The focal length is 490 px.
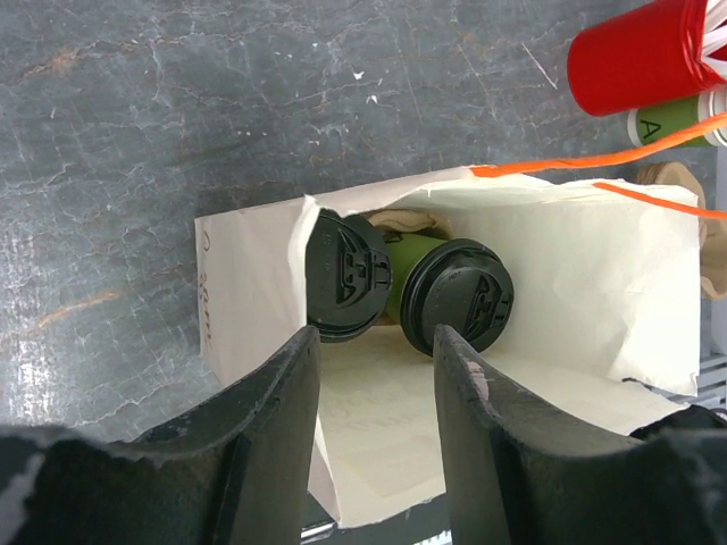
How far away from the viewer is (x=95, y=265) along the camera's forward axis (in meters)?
0.369

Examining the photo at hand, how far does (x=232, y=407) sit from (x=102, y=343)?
0.337m

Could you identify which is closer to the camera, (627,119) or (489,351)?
(489,351)

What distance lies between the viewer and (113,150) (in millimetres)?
369

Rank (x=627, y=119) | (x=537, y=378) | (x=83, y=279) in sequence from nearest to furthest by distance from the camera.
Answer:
(x=537, y=378), (x=83, y=279), (x=627, y=119)

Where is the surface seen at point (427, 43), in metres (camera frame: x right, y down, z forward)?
(0.063, -0.225, 0.480)

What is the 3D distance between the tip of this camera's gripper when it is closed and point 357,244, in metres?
0.166

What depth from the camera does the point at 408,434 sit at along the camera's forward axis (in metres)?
0.233

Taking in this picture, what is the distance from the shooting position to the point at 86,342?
0.370 metres

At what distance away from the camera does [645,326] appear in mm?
274

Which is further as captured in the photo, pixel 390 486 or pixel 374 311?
pixel 374 311

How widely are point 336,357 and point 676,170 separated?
47.7cm

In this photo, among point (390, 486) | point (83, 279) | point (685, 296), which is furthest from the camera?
point (83, 279)

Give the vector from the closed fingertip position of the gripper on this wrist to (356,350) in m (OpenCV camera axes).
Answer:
(-0.009, 0.039, 0.220)

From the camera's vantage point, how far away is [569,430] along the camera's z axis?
7.2 centimetres

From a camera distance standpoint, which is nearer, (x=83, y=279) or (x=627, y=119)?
(x=83, y=279)

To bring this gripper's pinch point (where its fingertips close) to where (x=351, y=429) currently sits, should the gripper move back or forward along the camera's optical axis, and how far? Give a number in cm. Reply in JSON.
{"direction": "forward", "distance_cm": 8.6}

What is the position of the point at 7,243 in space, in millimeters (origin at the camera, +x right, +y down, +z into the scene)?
(-245, -20, 344)

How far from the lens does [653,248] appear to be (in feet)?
0.870

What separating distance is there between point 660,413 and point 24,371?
0.409 metres

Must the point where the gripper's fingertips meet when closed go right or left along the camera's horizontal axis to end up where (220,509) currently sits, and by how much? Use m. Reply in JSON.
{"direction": "left", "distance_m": 0.020}

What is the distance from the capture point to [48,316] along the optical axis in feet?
1.175

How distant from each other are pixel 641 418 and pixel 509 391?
198mm

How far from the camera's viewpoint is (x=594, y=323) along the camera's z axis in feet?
0.989

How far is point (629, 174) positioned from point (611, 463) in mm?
689

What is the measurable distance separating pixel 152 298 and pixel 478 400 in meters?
0.352

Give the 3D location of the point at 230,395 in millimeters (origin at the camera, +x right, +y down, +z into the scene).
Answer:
(-25, 23, 93)
